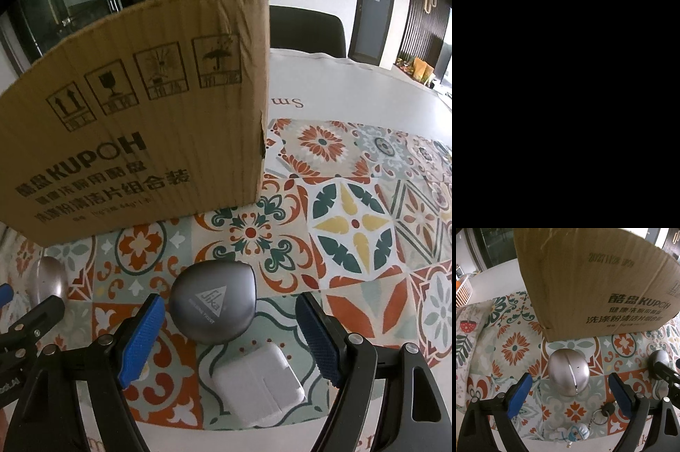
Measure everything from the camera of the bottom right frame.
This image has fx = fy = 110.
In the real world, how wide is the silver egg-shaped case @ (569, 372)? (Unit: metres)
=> 0.050 m
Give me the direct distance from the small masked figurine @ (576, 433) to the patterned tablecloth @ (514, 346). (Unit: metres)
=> 0.157 m
